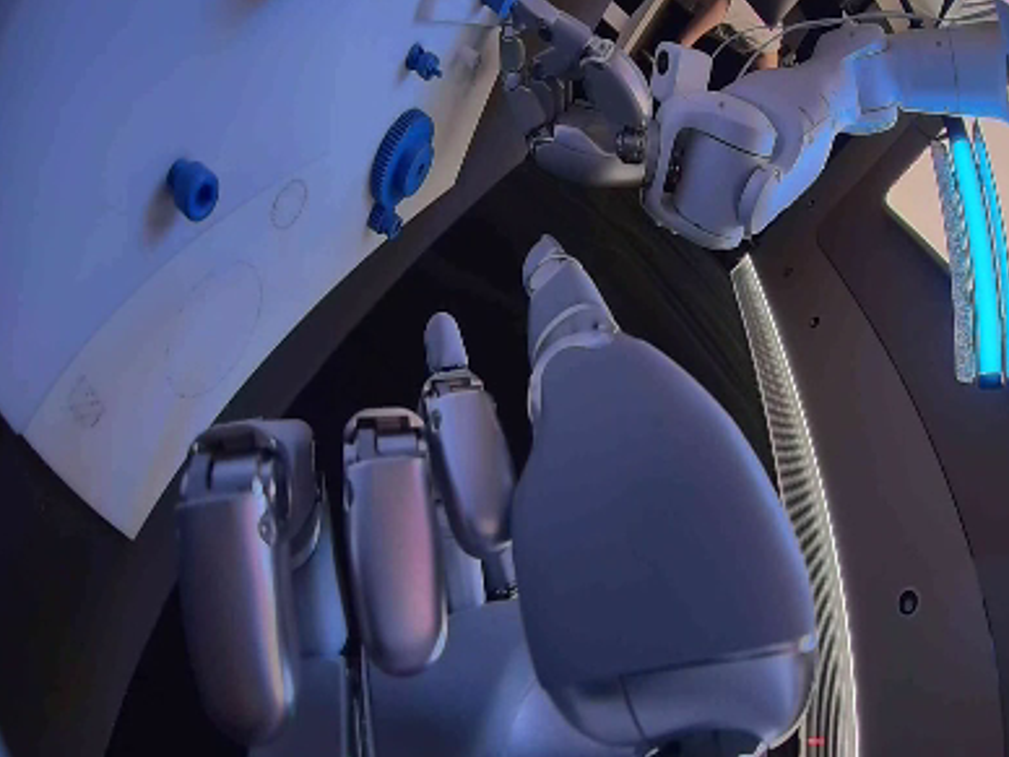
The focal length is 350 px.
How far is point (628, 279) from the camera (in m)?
1.45
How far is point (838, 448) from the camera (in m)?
1.16
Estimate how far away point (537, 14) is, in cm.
18.6
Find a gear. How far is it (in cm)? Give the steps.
Location: (399, 167)
Endpoints: (369, 228), (425, 116)
Span in pixels = √((425 - 369)² + (228 - 116)²) = 125 px
True span ≈ 7.5 cm
Distance = focal length × true span / span in pixels = 350 × 7.5 / 125 = 21.0 cm
